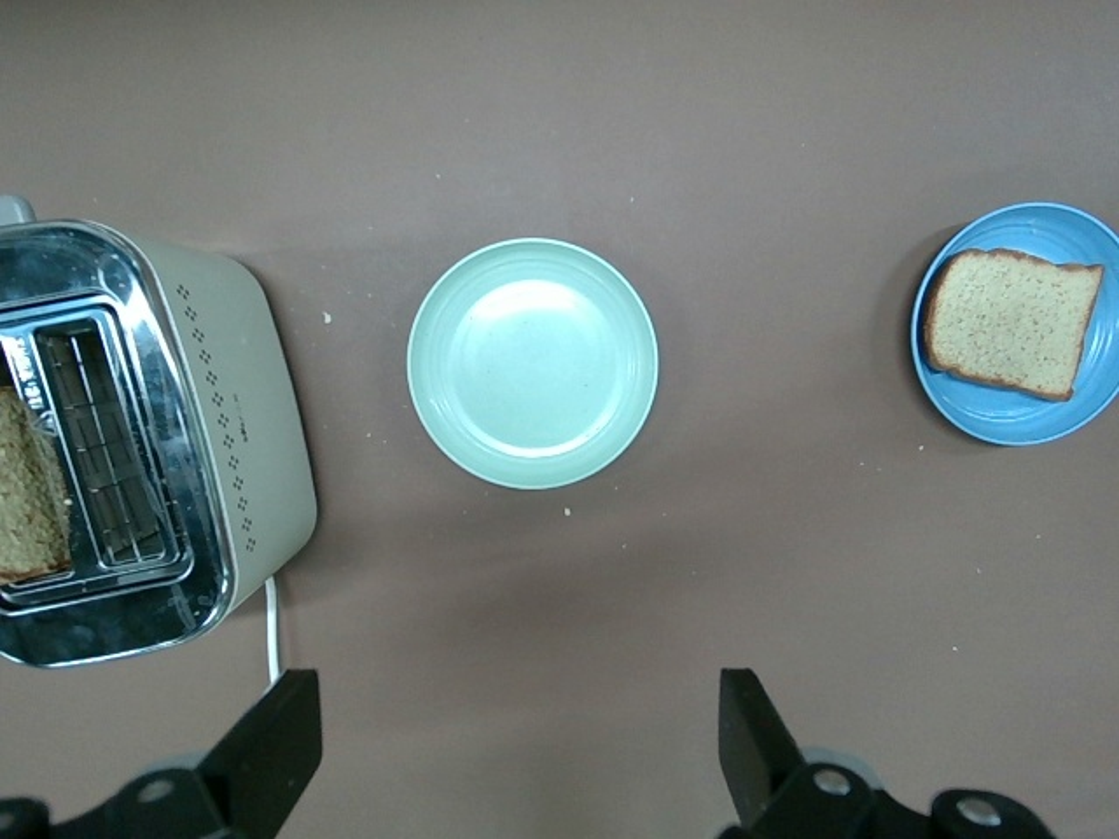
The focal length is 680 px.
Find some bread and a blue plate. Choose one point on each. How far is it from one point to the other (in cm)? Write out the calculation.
Bread: at (1007, 315), depth ~ 54.9 cm
Blue plate: at (1058, 235), depth ~ 55.9 cm
Gap in the image plane ~ 8.5 cm
Depth gap = 55.9 - 54.9 = 1.0 cm
Straight-line distance = sqrt(gap in the image plane**2 + depth gap**2) = sqrt(8.5**2 + 1.0**2) = 8.6 cm
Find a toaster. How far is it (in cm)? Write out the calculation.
Position in the image: (145, 366)
Opposite edges: (158, 242), (158, 649)
Apparent span = 649 - 242 = 407 px
Actual span ~ 23.8 cm
Depth = focal length * actual span / apparent span = 680 * 23.8 / 407 = 39.8 cm
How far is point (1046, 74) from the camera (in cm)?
55.0
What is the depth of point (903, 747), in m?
0.62
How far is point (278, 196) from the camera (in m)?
0.54
